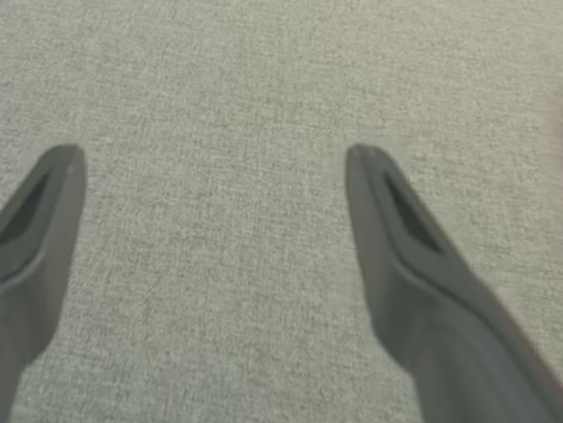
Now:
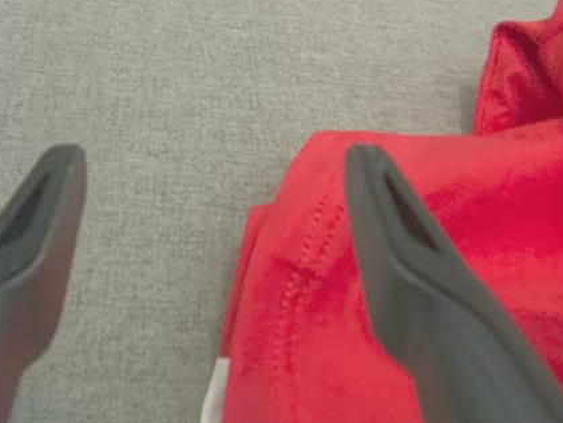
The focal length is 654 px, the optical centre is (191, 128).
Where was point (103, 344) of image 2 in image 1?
[325, 54]
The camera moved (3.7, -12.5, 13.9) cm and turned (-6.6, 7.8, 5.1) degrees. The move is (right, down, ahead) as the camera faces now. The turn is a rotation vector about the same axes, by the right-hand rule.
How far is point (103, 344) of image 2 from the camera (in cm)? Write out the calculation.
Same point in image 1: (325, 54)
Lens distortion: small
Corrected for the turn = (325, 54) rotated by (6.6, -7.8, -5.1) degrees = (226, -29)
Shift in y = -29 - 344 = -373 px
Pixels from centre = -29 - 128 = -157 px
Depth = (focal length * move down - pixels from centre * move ahead) / shift = (654 * (-12.5) - (-157) * 13.9) / (-373) = (-8175 - (-2182.3)) / (-373) = -5992.7 / (-373) = 16.1 cm
